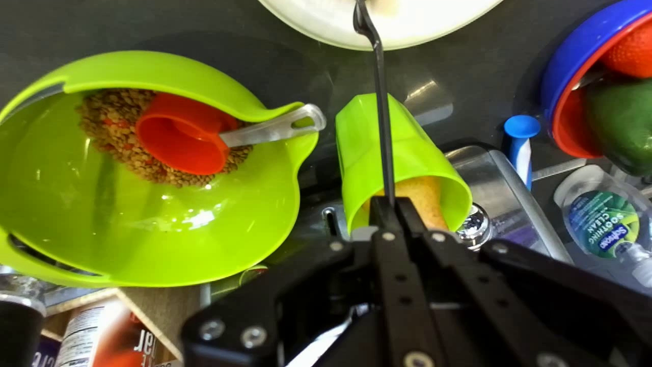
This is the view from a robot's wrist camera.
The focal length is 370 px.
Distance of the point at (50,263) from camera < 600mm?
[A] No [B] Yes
[B] Yes
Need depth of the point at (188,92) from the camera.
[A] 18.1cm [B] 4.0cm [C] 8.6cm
[A] 18.1cm
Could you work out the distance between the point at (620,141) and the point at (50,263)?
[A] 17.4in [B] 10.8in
[A] 17.4in
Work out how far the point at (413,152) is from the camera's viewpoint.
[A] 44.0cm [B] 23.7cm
[B] 23.7cm
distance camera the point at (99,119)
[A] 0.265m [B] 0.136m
[A] 0.265m
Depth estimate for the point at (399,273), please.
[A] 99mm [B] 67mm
[A] 99mm
